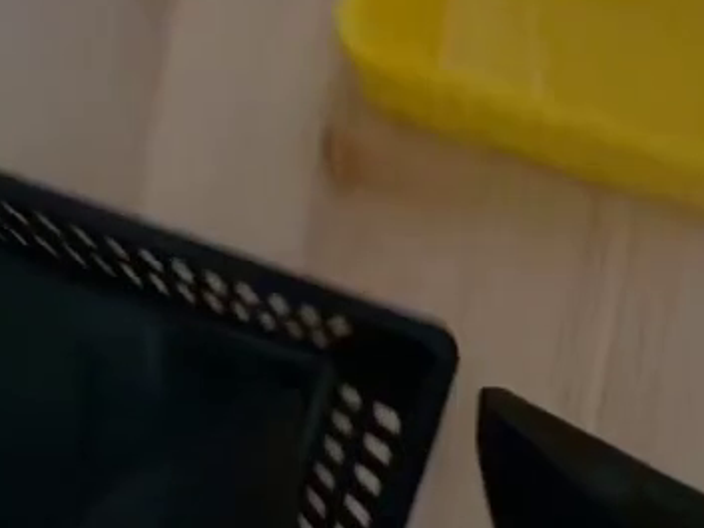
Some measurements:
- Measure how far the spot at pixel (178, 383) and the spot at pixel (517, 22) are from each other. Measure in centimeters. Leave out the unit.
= 14.5
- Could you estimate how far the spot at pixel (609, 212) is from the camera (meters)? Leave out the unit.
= 0.201
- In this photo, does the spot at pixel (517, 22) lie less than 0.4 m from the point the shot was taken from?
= Yes.
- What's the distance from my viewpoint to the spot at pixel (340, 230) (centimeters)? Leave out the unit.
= 18.5
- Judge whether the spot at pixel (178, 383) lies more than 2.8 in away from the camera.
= Yes.
